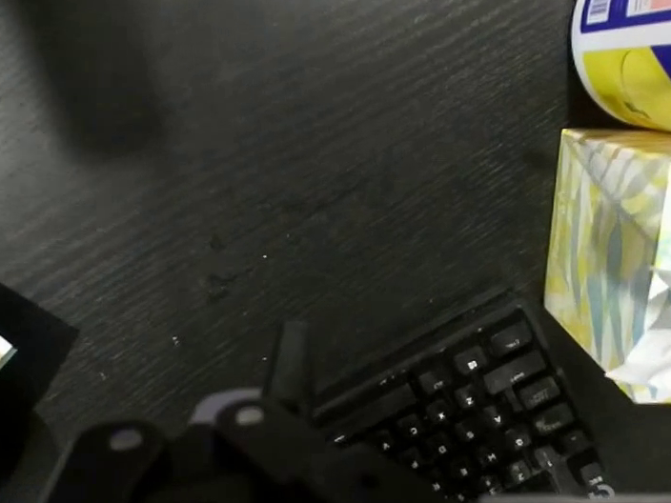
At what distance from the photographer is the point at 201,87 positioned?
15.44 inches

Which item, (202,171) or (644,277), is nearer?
(644,277)

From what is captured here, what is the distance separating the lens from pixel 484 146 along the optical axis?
405 millimetres

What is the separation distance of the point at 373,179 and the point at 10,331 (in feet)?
0.751

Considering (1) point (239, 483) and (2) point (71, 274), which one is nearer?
(1) point (239, 483)

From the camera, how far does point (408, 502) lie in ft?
0.284

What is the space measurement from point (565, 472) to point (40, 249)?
1.084ft

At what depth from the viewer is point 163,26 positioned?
38.5cm

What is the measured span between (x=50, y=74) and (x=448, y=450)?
0.991ft

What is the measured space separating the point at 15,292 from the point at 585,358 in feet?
1.137

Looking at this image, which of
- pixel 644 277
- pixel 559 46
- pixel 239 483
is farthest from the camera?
pixel 559 46

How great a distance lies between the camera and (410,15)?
1.273 feet

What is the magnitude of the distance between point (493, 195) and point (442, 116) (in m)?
0.056

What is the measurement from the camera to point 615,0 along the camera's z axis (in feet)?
1.087

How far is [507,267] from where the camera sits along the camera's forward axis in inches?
16.61

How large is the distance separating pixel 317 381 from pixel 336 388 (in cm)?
1.3

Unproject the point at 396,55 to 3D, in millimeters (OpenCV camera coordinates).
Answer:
(34, -109, 392)

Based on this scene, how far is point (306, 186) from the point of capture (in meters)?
0.406

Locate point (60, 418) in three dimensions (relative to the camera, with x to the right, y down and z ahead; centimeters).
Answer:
(-16.6, 10.2, 43.1)

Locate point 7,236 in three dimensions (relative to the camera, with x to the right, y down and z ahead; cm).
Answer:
(-18.4, -0.8, 40.5)

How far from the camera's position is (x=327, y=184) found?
1.331 feet

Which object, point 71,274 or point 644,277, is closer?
point 644,277

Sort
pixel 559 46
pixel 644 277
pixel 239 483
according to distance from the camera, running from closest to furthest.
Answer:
pixel 239 483 → pixel 644 277 → pixel 559 46
